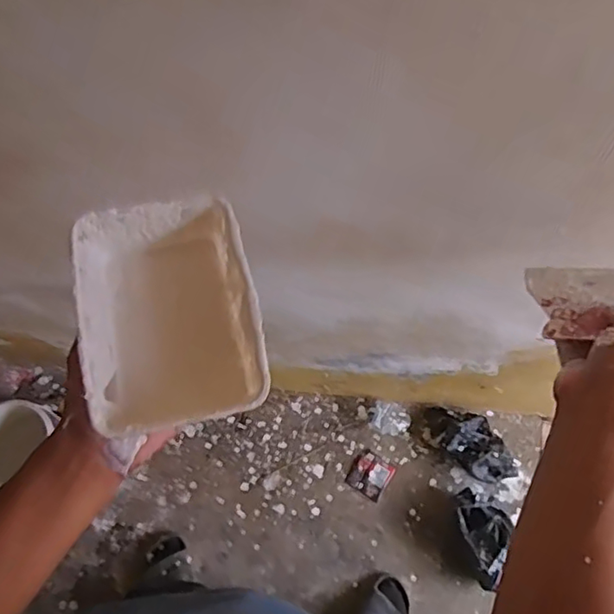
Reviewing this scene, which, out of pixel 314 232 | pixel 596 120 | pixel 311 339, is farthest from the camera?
pixel 311 339

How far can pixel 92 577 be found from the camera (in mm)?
1227

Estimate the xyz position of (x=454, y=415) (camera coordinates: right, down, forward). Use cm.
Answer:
(34.9, 25.7, 136.5)

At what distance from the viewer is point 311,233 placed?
1.953ft

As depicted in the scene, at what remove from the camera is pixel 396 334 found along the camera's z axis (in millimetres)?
941

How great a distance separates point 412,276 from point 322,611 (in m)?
0.864

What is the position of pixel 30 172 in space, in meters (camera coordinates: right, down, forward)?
(-0.482, -0.235, 1.008)

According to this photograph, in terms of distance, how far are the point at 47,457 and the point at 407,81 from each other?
0.373m

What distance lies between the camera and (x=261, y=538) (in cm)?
129.5

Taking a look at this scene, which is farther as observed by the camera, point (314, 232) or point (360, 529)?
point (360, 529)

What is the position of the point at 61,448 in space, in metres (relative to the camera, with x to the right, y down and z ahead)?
(-0.174, 0.100, 0.410)

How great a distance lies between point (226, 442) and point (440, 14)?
1.151 metres

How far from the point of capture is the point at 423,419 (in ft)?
4.512

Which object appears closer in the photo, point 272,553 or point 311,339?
point 311,339

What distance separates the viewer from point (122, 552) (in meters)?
1.258

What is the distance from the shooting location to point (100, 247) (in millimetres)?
453

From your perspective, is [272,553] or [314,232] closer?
[314,232]

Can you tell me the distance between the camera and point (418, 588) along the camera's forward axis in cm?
128.4

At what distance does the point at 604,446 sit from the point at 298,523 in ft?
3.245

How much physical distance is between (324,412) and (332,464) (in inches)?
4.86

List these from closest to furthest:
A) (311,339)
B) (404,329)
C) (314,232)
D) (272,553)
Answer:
1. (314,232)
2. (404,329)
3. (311,339)
4. (272,553)

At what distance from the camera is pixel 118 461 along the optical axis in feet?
1.382

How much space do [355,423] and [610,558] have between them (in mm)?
1020
